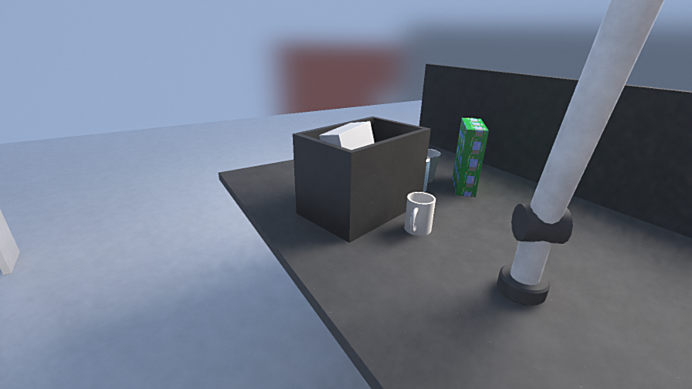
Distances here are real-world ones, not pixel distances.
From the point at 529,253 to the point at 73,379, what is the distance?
1.597 meters

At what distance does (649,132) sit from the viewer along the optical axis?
90.1cm

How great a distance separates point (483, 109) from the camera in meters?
1.310

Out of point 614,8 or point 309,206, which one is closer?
point 614,8

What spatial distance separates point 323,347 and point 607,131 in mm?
1249

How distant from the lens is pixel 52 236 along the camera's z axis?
2.139m

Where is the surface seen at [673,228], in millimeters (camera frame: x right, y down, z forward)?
(861, 88, 901)

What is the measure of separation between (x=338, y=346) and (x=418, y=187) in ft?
2.738

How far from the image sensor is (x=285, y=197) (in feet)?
3.337

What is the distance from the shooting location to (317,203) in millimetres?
845

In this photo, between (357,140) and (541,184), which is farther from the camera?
(357,140)

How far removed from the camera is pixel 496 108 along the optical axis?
126.4cm

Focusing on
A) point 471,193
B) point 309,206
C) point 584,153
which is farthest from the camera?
point 471,193

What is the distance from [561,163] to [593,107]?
88 mm

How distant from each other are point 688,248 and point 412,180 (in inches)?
25.80

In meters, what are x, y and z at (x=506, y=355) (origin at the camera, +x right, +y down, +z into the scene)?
(0.245, 0.246, 0.524)

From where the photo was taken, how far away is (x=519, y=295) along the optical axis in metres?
0.617

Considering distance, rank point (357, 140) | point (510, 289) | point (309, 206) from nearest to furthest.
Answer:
point (510, 289) → point (357, 140) → point (309, 206)

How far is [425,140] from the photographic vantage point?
2.962ft

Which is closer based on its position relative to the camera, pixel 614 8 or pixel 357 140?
pixel 614 8

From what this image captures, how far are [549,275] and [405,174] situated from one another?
15.25 inches

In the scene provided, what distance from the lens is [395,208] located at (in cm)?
89.8

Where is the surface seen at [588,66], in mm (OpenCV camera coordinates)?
(313, -165, 442)
